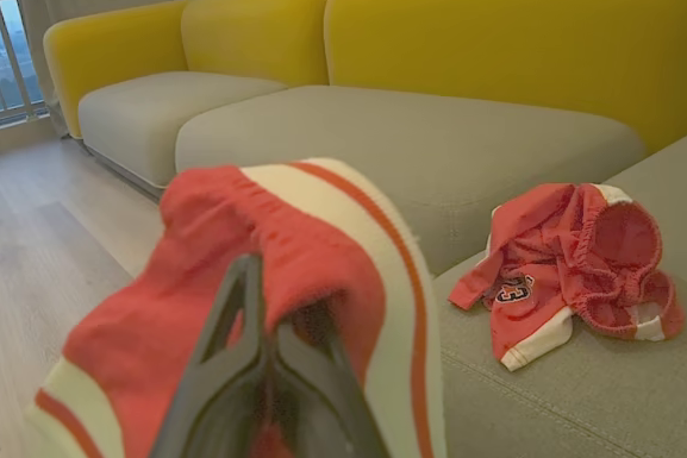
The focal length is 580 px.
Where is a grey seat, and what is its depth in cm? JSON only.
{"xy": [455, 152], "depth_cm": 104.0}
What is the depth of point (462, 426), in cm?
54.4
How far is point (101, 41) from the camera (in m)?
2.783
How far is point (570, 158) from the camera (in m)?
1.000
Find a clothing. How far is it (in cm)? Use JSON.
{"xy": [295, 212], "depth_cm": 10.6}
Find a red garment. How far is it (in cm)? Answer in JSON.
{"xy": [576, 245], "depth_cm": 52.0}
